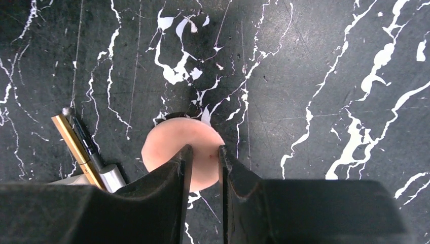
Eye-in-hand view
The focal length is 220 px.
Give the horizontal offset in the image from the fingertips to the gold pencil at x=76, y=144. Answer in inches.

Around 3.7 inches left.

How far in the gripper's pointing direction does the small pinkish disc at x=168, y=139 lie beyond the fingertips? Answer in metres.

Looks like 0.005 metres.

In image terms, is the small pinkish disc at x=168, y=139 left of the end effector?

Yes.

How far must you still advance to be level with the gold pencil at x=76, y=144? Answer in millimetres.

Roughly 10 millimetres ahead of the tips.

